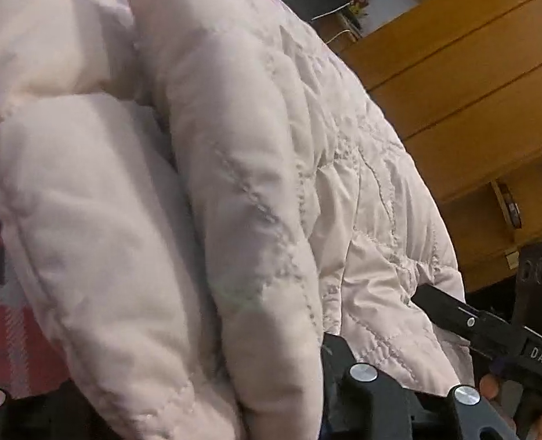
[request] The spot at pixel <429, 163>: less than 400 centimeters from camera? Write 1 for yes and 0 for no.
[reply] 1
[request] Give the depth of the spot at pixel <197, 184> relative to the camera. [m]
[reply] 0.075 meters
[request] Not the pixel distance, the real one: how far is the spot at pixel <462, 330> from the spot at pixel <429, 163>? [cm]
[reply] 162.2 centimeters
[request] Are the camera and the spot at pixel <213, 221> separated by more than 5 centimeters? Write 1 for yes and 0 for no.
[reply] 1
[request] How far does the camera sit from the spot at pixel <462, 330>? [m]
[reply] 0.195 meters
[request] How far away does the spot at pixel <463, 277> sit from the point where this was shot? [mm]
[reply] 1801 millimeters
